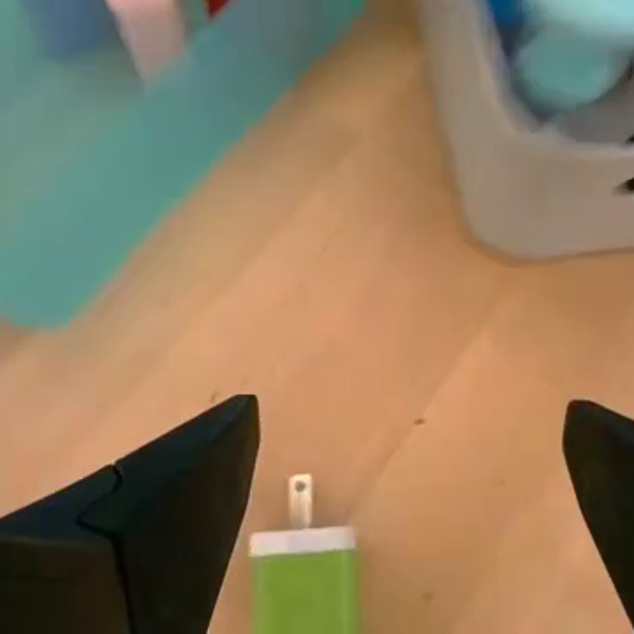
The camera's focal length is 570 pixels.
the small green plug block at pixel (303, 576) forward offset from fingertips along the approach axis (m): 0.033
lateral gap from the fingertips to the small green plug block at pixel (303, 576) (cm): 2.5 to the left
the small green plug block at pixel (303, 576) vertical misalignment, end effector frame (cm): 7.0 down
